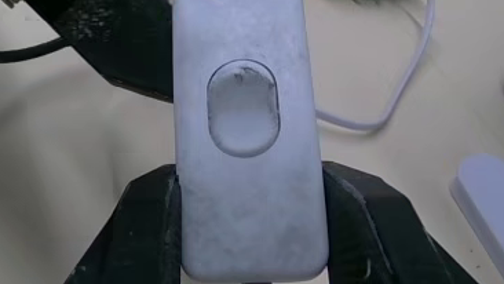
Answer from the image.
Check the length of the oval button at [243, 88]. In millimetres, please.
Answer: I'd say 17 mm.
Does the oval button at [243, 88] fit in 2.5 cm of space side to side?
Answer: yes
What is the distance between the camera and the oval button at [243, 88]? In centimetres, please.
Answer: Roughly 9.4 cm from the viewpoint.
